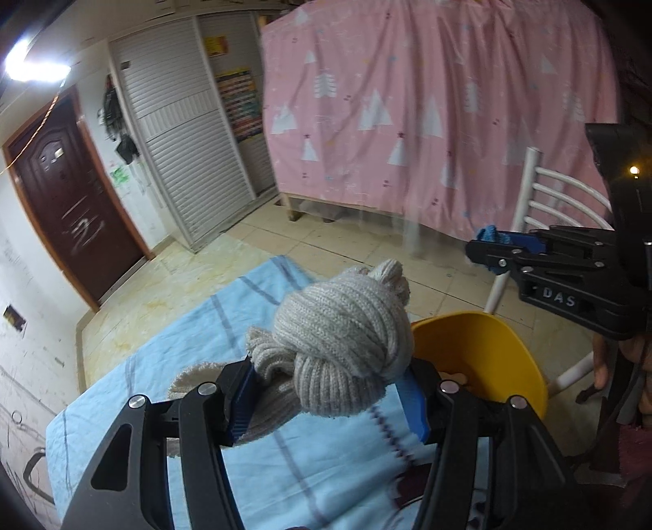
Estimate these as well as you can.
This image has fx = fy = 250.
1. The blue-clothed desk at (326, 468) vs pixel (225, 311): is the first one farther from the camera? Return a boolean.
false
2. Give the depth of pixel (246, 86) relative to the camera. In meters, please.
Depth: 1.652 m.
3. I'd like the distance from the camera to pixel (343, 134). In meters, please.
That's 1.199 m.
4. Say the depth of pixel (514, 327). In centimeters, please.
Depth: 92.5 cm.
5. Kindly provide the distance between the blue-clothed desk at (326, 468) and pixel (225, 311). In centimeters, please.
Somewhere around 20.7 cm.
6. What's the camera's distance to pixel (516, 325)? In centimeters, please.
It's roughly 92.8 cm from the lens.
